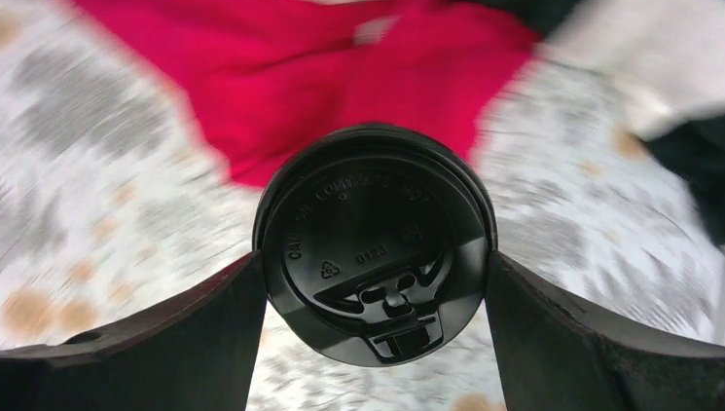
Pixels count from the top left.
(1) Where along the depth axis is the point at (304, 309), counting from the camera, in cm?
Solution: 14.9
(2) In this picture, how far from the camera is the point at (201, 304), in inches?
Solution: 3.8
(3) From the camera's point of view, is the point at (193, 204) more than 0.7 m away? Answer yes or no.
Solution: no
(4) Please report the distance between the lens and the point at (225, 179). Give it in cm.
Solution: 37.3
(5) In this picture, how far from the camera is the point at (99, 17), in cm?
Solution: 35.7
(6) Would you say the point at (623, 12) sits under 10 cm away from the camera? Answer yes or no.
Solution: no
